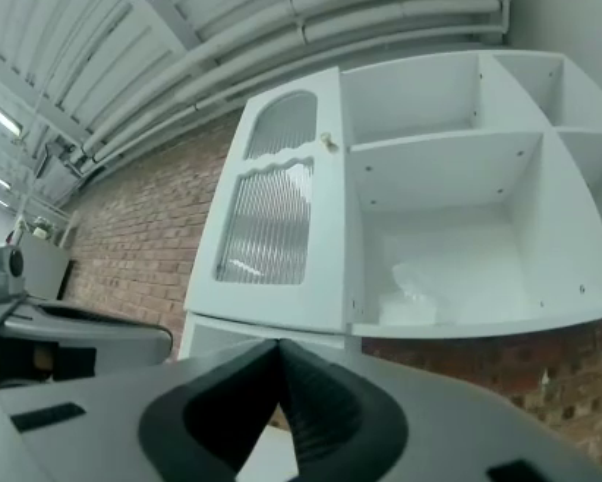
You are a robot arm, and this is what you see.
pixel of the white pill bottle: White pill bottle not found
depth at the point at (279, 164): 42.5 cm
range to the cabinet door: 39.0 cm
